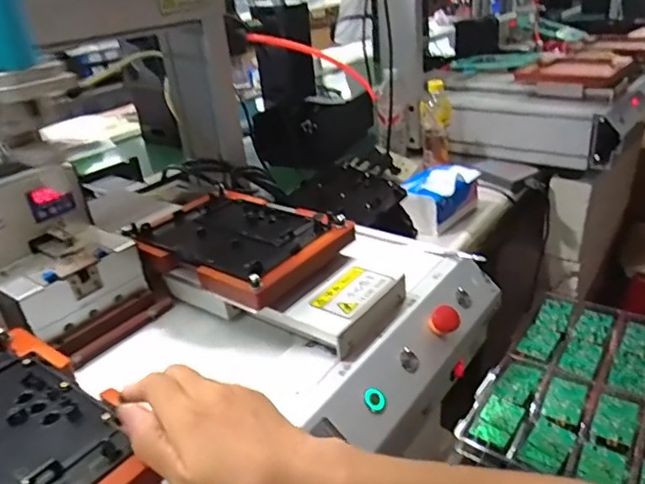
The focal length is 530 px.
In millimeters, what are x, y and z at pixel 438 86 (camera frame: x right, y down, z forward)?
(234, -315, 1071)

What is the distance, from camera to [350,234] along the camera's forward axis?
1.933ft

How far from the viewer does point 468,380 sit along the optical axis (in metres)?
1.31

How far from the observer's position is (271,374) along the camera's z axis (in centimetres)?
50.2

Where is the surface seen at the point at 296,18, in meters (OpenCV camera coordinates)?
(-0.086, -0.751, 1.798)

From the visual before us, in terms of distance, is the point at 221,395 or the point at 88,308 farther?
the point at 88,308

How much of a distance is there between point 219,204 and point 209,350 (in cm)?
20.3

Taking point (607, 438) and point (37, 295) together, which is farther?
point (607, 438)

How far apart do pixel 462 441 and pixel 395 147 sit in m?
0.69

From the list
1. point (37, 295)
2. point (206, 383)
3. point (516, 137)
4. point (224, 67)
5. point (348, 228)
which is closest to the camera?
point (206, 383)

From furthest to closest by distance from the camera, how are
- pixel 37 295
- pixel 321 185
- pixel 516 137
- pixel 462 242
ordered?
pixel 516 137 > pixel 462 242 > pixel 321 185 > pixel 37 295

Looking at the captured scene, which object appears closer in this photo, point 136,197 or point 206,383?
point 206,383

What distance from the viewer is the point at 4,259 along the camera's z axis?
1.751 ft

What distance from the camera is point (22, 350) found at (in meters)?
0.44

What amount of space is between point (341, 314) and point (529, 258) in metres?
0.85

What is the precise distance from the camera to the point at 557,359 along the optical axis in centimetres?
99.2

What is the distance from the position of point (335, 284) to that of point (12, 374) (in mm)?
283

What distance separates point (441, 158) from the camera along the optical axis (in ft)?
3.74

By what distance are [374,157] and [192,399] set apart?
0.93 metres

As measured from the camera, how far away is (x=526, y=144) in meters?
1.10

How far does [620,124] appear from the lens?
1.01 m

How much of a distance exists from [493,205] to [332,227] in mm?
541

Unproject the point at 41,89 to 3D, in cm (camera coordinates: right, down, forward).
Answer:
(-21.8, -11.9, 42.8)
